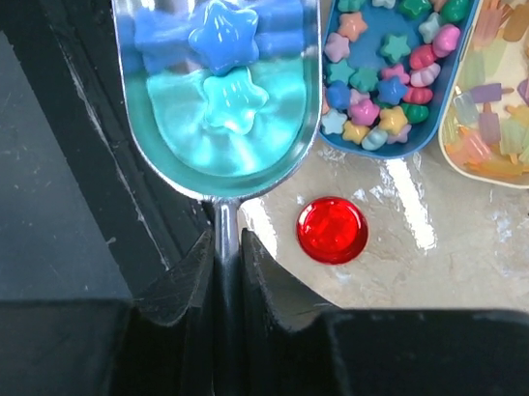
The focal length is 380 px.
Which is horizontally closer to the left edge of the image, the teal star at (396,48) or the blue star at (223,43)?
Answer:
the blue star
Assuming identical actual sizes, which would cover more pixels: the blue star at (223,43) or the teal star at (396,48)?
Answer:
the blue star
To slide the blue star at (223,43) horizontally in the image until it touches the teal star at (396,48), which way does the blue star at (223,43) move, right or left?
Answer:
right
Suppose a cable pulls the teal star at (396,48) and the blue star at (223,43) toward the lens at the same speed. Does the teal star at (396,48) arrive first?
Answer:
no
